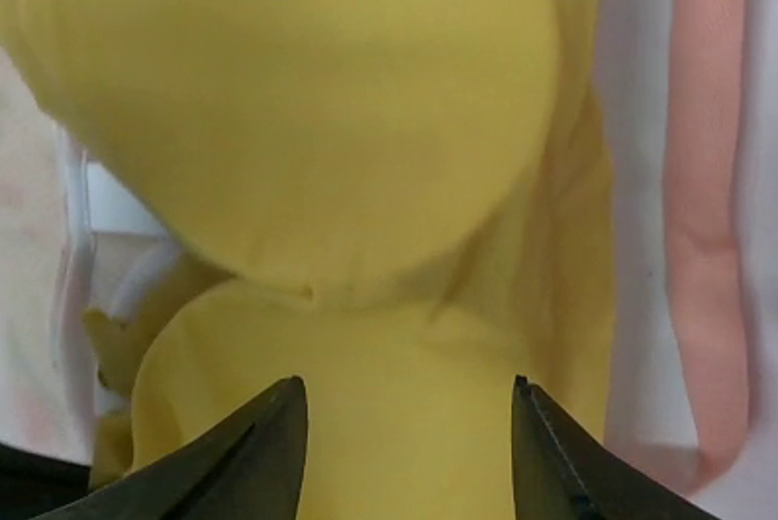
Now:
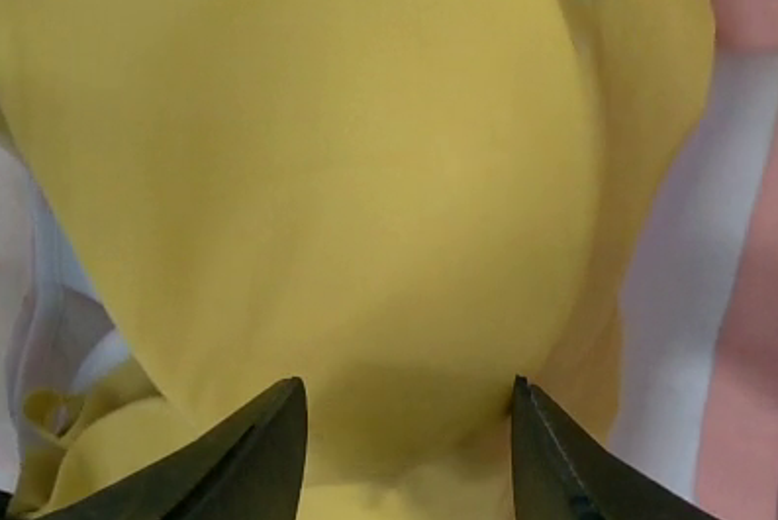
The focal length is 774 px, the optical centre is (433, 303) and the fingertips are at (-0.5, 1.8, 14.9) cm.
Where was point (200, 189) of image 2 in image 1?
[226, 139]
